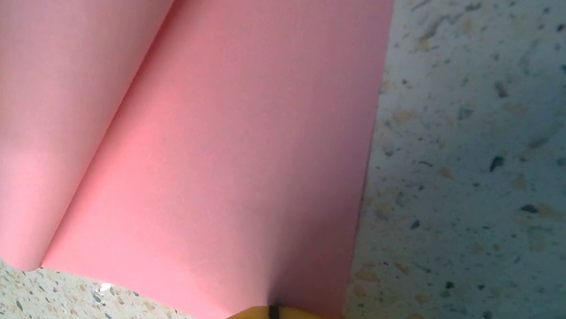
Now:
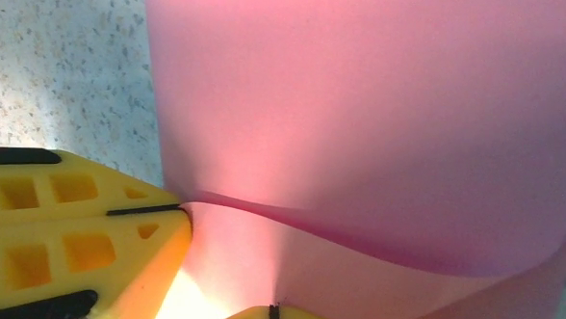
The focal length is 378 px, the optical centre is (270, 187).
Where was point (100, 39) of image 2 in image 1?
out of view
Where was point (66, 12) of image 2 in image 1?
out of view
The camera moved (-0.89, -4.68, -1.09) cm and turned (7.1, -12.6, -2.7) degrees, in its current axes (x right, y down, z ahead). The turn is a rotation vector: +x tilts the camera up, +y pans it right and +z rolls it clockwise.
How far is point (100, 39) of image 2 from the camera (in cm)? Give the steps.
Same point in image 1: out of view, so can't triangulate
Estimated depth: about 11.9 cm
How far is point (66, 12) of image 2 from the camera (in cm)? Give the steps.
Same point in image 1: out of view, so can't triangulate
Estimated depth: about 12.8 cm
